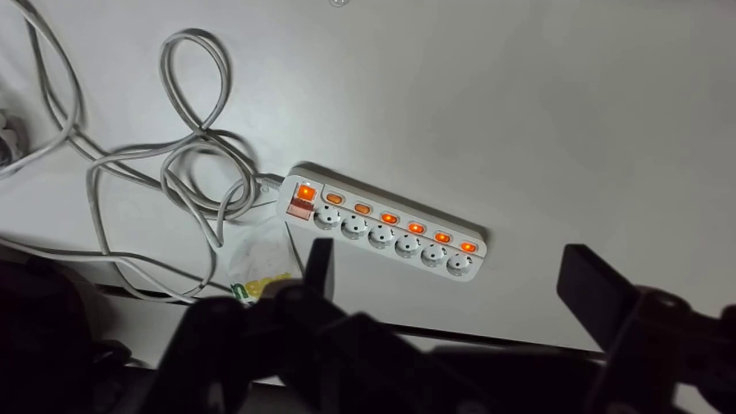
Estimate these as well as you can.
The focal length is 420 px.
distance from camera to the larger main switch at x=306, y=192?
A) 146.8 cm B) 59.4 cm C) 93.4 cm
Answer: B) 59.4 cm
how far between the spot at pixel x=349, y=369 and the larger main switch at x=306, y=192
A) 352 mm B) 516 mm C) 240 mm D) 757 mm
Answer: B) 516 mm
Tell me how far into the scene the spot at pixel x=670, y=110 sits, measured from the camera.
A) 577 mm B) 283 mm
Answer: A) 577 mm
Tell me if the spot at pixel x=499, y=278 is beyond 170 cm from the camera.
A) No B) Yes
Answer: A) No
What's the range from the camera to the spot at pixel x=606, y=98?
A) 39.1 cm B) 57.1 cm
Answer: B) 57.1 cm
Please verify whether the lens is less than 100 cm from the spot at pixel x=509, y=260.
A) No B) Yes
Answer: B) Yes
